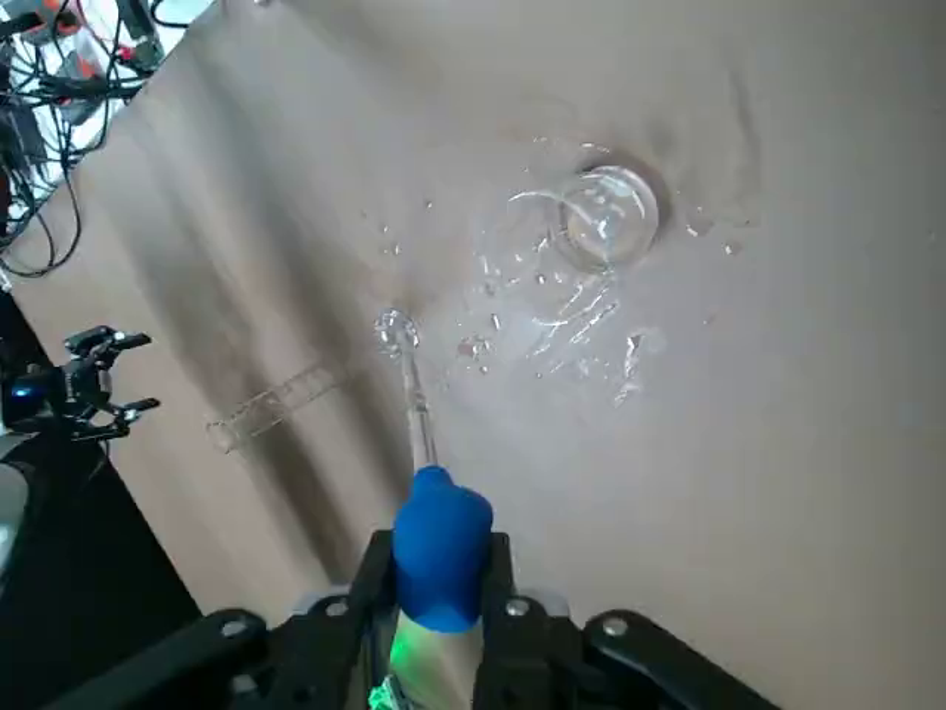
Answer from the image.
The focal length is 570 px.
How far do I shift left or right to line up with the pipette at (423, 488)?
Left: 0.5 centimeters.
